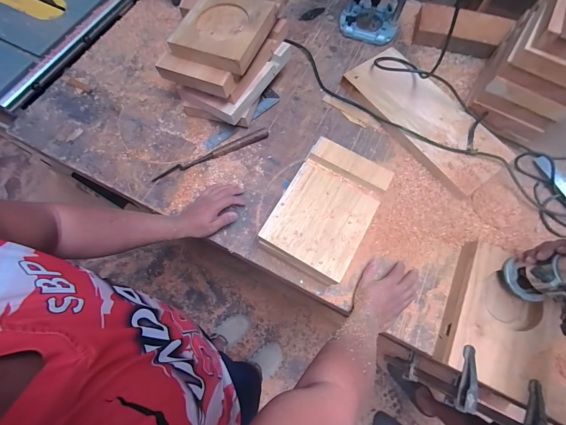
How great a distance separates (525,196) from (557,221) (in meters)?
0.080

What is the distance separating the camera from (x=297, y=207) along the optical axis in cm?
52.1

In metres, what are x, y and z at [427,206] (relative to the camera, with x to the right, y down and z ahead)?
(0.343, -0.014, 0.638)

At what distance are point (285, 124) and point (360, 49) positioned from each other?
0.343 meters

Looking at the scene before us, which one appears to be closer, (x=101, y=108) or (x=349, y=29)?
(x=101, y=108)

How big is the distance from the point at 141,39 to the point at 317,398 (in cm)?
97.3

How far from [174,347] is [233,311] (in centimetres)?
107.9

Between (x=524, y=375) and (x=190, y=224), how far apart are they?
0.680 m

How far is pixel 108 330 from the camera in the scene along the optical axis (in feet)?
0.794

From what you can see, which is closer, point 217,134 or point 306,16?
point 217,134

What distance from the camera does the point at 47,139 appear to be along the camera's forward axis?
0.663 m

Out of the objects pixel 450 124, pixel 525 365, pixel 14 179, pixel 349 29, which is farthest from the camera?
pixel 14 179

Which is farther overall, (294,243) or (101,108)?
(101,108)

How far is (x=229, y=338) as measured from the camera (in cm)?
122.8

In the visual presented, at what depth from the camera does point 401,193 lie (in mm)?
644

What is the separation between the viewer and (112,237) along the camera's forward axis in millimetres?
456

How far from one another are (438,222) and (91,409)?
0.660 metres

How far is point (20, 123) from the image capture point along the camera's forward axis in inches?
26.49

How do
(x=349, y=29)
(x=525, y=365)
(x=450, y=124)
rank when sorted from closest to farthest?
(x=525, y=365) < (x=450, y=124) < (x=349, y=29)

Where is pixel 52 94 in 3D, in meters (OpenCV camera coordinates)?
(-0.609, -0.311, 0.711)

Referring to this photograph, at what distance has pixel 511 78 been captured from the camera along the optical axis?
1.907 feet

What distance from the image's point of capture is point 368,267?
22.03 inches

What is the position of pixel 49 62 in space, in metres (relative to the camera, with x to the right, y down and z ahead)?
(-0.642, -0.412, 0.739)
